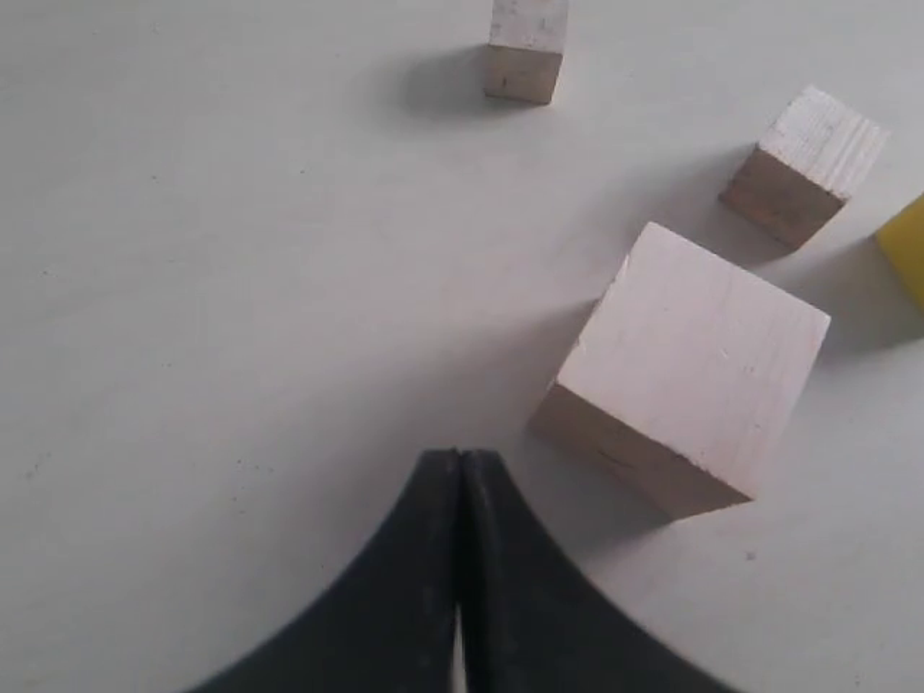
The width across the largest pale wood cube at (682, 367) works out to 8 cm.
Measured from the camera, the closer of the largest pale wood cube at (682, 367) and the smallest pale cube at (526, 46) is the largest pale wood cube.
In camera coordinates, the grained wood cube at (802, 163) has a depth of 33 cm.
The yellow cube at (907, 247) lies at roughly 36 cm from the camera.
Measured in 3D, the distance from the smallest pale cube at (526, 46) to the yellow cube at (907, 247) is 21 cm.
